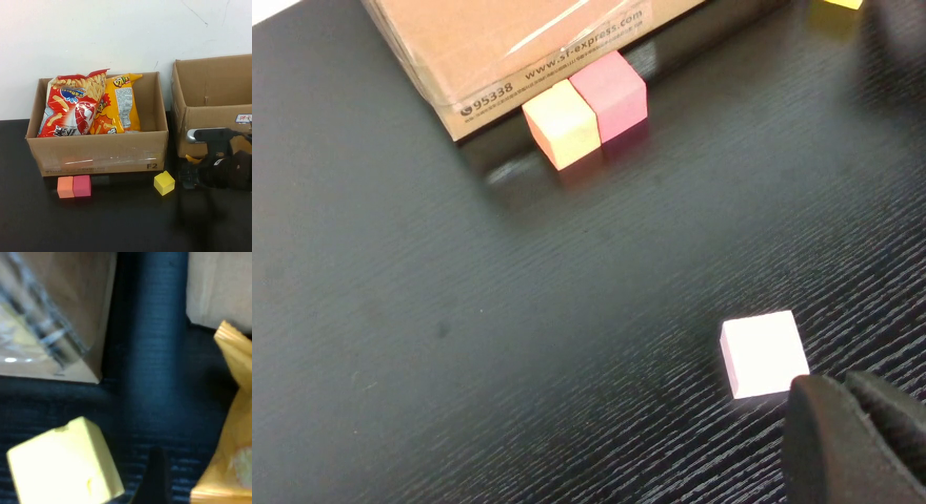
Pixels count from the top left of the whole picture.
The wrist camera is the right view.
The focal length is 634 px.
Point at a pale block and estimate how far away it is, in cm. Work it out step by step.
Location: (762, 354)
Edges: (754, 316), (773, 393)
Apparent size = √((773 - 754)² + (393 - 316)²) = 79 px
Physical size ≈ 4.1 cm
Distance from the camera = focal length × physical size / apparent size = 634 × 4.1 / 79 = 32.9 cm
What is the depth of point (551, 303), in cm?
39.4
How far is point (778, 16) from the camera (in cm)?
47.0
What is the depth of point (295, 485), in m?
0.367
